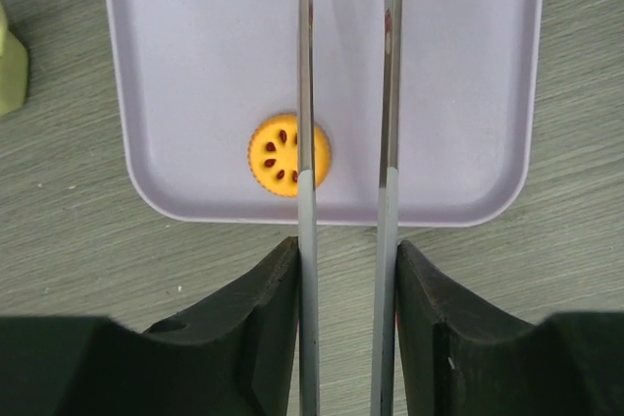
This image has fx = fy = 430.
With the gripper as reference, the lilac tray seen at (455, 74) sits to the right.
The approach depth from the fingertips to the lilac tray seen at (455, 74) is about 11.1 cm.
